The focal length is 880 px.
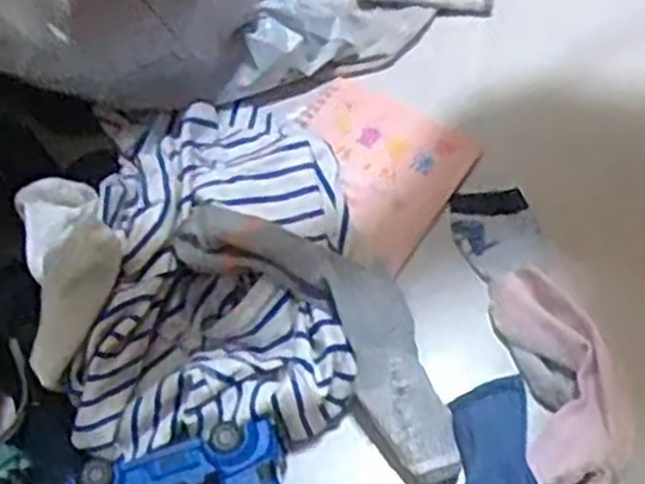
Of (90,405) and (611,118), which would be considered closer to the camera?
(90,405)

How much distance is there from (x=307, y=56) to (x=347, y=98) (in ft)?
0.148

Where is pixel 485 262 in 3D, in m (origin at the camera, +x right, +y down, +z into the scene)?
(0.115, 0.015, 0.616)

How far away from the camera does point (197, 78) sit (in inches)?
26.55

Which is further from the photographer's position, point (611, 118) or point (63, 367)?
point (611, 118)

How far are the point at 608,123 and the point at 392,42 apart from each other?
0.191m

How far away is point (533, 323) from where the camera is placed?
22.80 inches

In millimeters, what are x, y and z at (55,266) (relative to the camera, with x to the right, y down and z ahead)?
(-161, 15, 535)

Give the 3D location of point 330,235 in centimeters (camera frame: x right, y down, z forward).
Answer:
(0.6, -0.5, 62.1)

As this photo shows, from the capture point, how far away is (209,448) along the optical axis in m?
0.519

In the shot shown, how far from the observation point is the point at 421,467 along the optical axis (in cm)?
53.1

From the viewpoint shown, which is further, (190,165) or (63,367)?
(190,165)

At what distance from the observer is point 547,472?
0.526 m

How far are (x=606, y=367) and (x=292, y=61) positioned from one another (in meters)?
0.324

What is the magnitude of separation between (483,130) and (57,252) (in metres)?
0.331

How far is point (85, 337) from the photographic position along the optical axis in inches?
21.75

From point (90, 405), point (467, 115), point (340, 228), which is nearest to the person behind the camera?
point (90, 405)

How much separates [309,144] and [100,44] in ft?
0.536

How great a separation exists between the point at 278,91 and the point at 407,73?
10.5 cm

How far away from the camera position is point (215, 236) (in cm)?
57.4

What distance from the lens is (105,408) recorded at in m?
0.536

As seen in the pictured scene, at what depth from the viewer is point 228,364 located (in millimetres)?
540

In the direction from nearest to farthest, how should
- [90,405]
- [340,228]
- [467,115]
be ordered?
[90,405] → [340,228] → [467,115]
